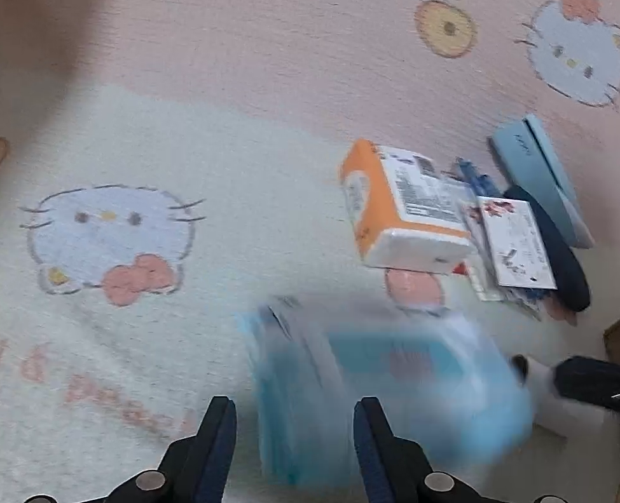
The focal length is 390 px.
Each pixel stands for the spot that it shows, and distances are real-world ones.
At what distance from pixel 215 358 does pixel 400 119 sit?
12.06 inches

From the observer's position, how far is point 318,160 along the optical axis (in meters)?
0.349

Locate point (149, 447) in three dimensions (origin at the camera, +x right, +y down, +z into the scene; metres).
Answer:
(-0.082, 0.097, 0.168)

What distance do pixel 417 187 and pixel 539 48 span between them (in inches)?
10.45

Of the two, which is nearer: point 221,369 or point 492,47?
point 221,369

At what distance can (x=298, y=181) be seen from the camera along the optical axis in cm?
32.3

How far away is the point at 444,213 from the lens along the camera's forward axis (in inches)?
11.63

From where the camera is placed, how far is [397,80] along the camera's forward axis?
1.209 feet

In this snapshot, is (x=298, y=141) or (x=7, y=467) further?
(x=298, y=141)

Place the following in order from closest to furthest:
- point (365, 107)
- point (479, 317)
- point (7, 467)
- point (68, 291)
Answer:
point (7, 467), point (68, 291), point (479, 317), point (365, 107)

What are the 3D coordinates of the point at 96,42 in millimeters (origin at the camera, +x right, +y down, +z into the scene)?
(-218, -228, 321)

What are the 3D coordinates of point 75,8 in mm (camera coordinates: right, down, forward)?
(-239, -266, 295)

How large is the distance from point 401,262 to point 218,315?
5.64 inches

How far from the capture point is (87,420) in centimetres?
16.5

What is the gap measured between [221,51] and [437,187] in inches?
9.28

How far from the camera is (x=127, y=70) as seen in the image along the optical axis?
13.36 inches

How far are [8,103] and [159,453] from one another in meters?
0.366

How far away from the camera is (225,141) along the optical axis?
33.1cm

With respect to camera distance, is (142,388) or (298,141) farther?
(298,141)

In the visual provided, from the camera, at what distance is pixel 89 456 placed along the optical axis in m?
0.154

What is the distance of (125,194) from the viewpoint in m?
0.267

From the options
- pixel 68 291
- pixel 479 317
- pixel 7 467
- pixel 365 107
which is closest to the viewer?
pixel 7 467

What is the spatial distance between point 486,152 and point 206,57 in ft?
1.045
